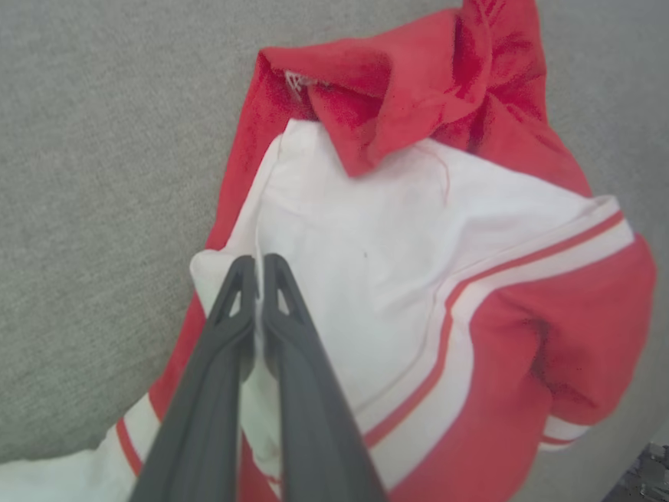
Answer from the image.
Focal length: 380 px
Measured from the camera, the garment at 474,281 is 139 millimetres away.
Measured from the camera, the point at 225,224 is 153 millimetres away.
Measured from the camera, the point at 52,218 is 137 millimetres away.
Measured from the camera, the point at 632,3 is 342 millimetres away.
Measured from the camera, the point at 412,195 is 146 millimetres away.
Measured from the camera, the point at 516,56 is 188 millimetres away.
